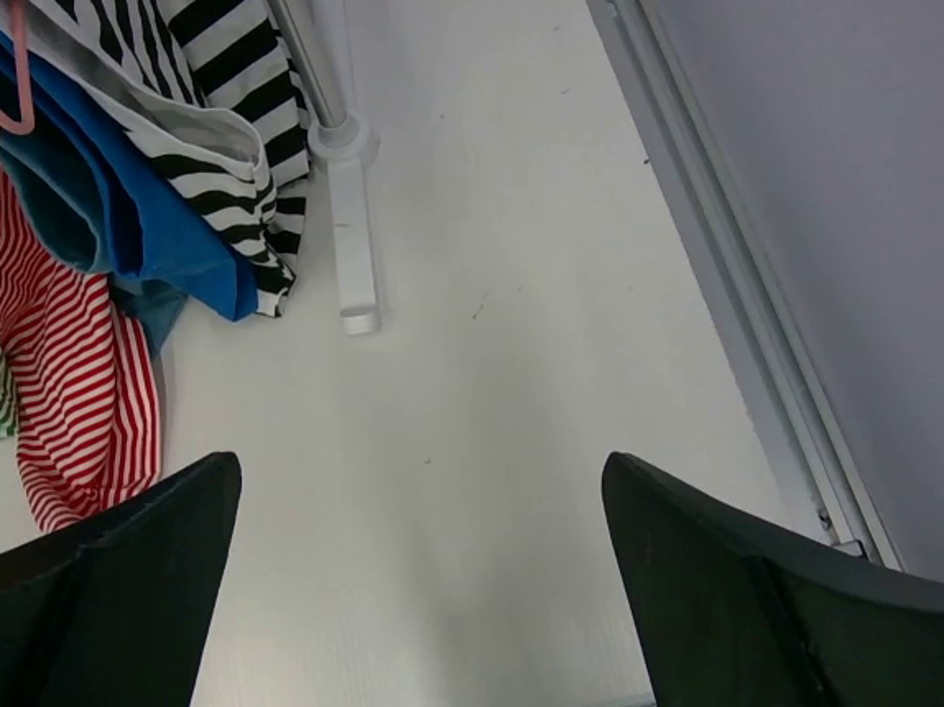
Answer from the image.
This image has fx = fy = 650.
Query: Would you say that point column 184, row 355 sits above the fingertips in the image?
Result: Yes
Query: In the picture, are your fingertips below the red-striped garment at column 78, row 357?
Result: Yes
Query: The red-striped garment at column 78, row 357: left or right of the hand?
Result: Left
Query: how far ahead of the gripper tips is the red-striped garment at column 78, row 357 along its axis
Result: 24.7 centimeters
